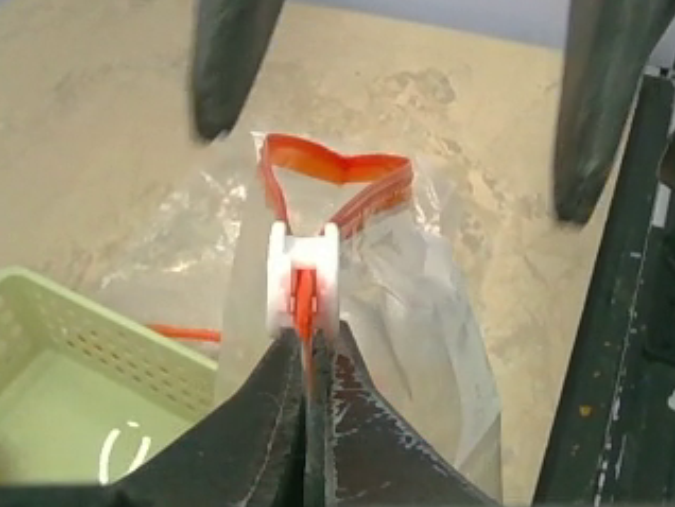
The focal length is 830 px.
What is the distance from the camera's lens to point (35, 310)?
1.873 feet

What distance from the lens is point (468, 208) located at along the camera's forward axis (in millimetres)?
681

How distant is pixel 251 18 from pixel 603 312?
0.54 metres

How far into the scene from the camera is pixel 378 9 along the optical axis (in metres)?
0.91

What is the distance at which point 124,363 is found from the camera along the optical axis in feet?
1.82

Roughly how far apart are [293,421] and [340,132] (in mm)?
668

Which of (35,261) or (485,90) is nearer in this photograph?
(35,261)

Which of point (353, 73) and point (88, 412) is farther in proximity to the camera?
point (353, 73)

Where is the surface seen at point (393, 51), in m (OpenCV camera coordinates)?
(0.057, -0.206, 0.831)

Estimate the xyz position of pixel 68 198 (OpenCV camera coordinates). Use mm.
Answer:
(-230, -48, 713)

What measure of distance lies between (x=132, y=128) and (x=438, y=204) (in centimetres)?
29.7

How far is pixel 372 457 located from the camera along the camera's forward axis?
8.6 cm

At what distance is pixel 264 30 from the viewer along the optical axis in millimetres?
122

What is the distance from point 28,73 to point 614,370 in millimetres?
630

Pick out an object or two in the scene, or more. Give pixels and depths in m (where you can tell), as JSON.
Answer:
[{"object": "thin orange-red zipper strip", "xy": [361, 168]}, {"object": "pale green plastic tray", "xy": [64, 385], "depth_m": 0.587}]

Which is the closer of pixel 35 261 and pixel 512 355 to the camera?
pixel 512 355

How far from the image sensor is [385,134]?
748 millimetres

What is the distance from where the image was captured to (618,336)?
0.59 meters
